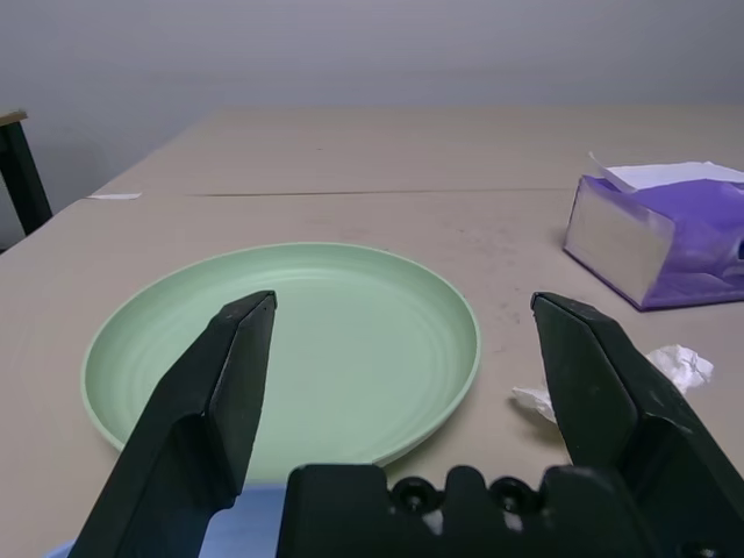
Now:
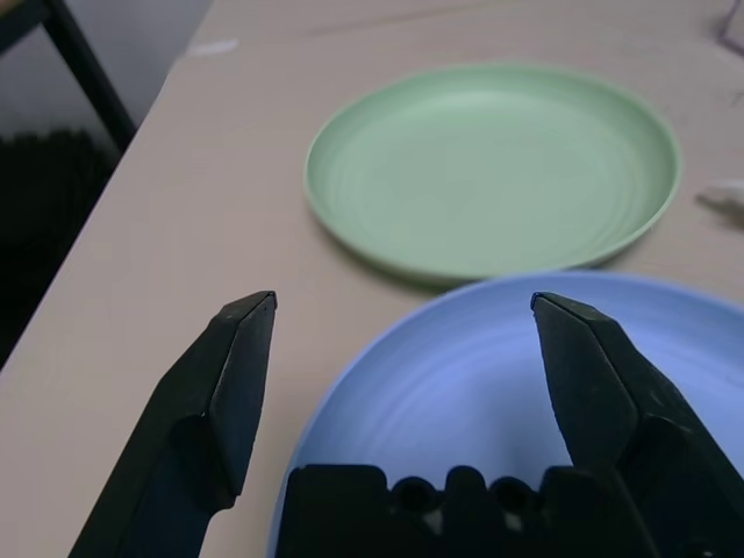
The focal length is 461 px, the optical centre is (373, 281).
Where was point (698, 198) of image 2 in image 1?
[510, 401]
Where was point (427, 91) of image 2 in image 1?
[278, 260]
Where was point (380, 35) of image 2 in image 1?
[275, 205]
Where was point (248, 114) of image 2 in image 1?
[108, 260]
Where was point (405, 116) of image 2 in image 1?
[250, 282]
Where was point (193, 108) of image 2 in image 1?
[59, 247]
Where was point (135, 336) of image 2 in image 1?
out of view
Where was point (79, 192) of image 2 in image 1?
out of view
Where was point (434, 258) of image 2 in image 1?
hidden
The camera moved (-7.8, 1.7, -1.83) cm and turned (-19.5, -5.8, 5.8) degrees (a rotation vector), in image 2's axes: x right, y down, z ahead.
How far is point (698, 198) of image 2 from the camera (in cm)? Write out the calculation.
Match in image 1: (510, 401)
Lens distortion: small
Without the rotation = (510, 401) rotated by (19.5, 5.8, -5.8) degrees = (562, 226)
Parallax in x = 562 - 698 = -136 px
Pixels from centre = 562 - 373 = 189 px
Depth = (focal length * move right - pixels from centre * move ahead) / parallax = (461 * (-7.8) - 189 * (-1.83)) / (-136) = (-3595.8 - (-345.87)) / (-136) = -3249.93 / (-136) = 23.9 cm
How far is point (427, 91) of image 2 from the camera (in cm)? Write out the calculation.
Match in image 1: (278, 260)
Lens distortion: small
Without the rotation = (278, 260) rotated by (19.5, 5.8, -5.8) degrees = (311, 104)
Parallax in x = 311 - 427 = -116 px
Pixels from centre = 311 - 373 = -62 px
Depth = (focal length * move right - pixels from centre * move ahead) / parallax = (461 * (-7.8) - (-62) * (-1.83)) / (-116) = (-3595.8 - 113.46) / (-116) = -3709.26 / (-116) = 32.0 cm
